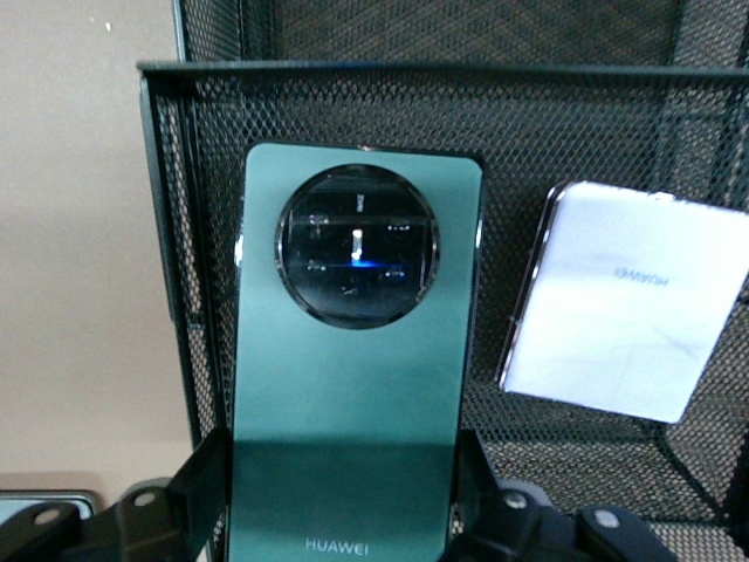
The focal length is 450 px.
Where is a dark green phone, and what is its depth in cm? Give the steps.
Location: (351, 388)
Edge pixels: (236, 351), (463, 367)
Apparent span = sqrt((463 - 236)**2 + (367 - 351)**2) = 228 px
True span ~ 6.8 cm
Depth = focal length * true span / apparent span = 450 * 6.8 / 228 = 13.4 cm
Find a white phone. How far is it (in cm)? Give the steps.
Location: (619, 316)
Edge pixels: (602, 410), (653, 194)
Apparent span = sqrt((653 - 602)**2 + (410 - 194)**2) = 222 px
True span ~ 8.5 cm
Depth = focal length * true span / apparent span = 450 * 8.5 / 222 = 17.2 cm
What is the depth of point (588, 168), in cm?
24.0
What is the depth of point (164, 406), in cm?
33.9
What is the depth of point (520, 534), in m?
0.097
